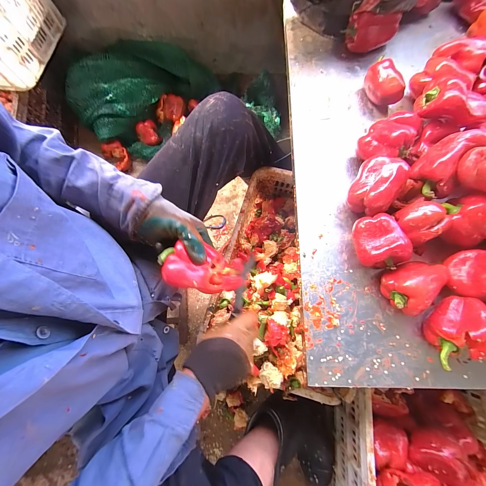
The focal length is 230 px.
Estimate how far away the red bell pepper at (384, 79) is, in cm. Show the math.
Opposite edges: (385, 58), (385, 106)
Physical span ≈ 11.2 cm
Apparent span = 106 − 58 = 48 px
Distance from the camera = focal length × physical span ÷ apparent span = 230 × 11.2 ÷ 48 = 53.7 cm
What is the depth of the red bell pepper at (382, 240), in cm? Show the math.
Opposite edges: (351, 241), (411, 241)
Physical span ≈ 11.2 cm
Apparent span = 411 − 351 = 60 px
Distance from the camera = focal length × physical span ÷ apparent span = 230 × 11.2 ÷ 60 = 42.9 cm
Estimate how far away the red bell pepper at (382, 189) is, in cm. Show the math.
Opposite edges: (397, 157), (368, 215)
Physical span ≈ 12.8 cm
Apparent span = √((397 − 368)² + (215 − 157)²) = 65 px
Distance from the camera = focal length × physical span ÷ apparent span = 230 × 12.8 ÷ 65 = 45.3 cm
